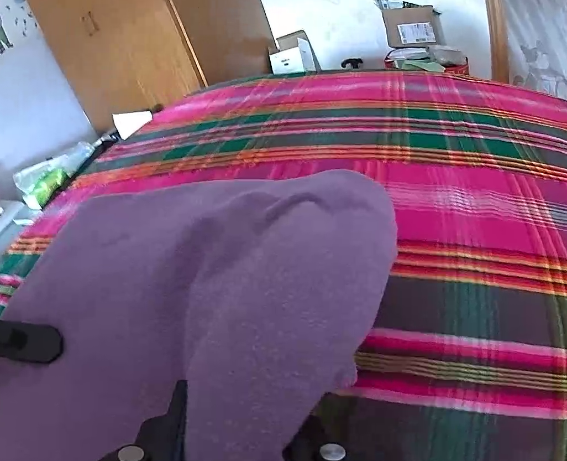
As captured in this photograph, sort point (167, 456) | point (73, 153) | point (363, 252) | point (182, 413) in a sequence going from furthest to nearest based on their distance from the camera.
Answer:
point (73, 153)
point (363, 252)
point (182, 413)
point (167, 456)

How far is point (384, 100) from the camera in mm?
404

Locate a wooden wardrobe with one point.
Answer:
(124, 11)

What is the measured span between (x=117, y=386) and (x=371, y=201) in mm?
141

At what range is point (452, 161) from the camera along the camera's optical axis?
0.882ft

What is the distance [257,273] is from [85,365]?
0.10 metres

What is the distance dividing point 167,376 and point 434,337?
0.422 ft

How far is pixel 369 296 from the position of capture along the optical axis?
118 millimetres

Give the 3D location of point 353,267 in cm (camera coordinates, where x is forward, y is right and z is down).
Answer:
(12.4, 2.6, 1.3)

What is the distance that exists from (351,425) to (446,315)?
77 mm

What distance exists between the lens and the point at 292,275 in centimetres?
12.1

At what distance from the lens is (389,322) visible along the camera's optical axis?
6.54 inches

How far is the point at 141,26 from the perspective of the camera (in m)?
0.98

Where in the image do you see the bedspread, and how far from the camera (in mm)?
[510, 243], 187 mm

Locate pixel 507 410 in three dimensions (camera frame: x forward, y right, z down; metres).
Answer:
(0.115, 0.108, 0.073)

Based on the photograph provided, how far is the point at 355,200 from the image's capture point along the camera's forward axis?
0.15 metres

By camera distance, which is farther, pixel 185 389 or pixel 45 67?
pixel 45 67

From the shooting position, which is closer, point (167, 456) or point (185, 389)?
point (167, 456)

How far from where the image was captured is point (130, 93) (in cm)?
123.3
